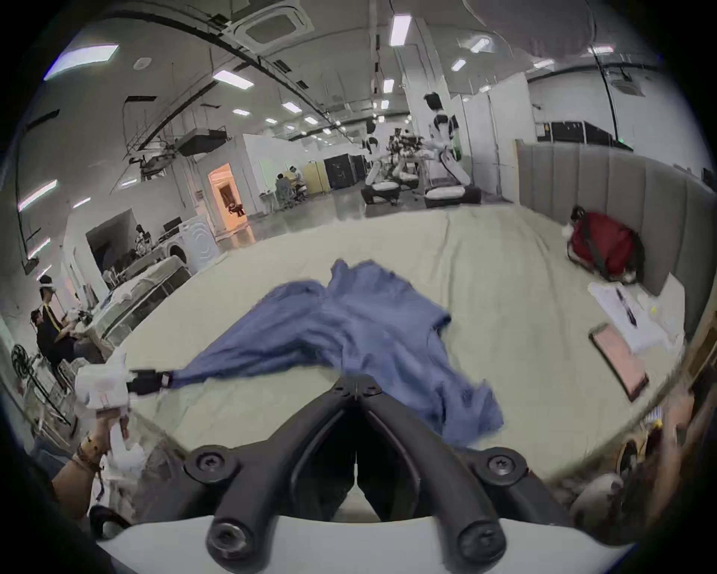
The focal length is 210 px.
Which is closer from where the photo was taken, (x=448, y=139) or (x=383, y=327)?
(x=383, y=327)

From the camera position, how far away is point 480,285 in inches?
16.72

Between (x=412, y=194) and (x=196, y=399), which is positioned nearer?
(x=196, y=399)

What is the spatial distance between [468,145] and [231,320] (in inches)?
178.98

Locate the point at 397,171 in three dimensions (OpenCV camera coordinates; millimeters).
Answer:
(920, -2717, 4439)

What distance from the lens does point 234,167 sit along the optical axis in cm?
567.5

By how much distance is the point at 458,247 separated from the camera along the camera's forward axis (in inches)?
23.60

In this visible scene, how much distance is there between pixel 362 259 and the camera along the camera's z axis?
66.6 centimetres

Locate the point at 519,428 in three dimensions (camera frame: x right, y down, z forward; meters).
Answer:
(0.199, 0.174, 0.172)

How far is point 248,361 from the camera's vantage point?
0.343 m

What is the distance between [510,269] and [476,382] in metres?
0.346

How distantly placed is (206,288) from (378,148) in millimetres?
3549

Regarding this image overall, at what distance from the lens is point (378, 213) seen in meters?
3.204

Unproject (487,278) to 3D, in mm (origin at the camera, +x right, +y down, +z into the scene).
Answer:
(301, -20, 438)

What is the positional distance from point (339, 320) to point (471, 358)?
226mm

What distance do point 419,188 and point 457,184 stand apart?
2.261 metres

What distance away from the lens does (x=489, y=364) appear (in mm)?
265

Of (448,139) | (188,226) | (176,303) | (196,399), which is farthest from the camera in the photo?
(188,226)

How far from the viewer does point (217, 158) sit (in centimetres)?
544.4

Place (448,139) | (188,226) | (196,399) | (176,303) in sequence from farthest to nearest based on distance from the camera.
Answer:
(188,226) → (448,139) → (176,303) → (196,399)

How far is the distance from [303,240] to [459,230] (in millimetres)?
721

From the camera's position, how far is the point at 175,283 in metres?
1.614

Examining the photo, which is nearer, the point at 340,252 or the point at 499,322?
the point at 499,322
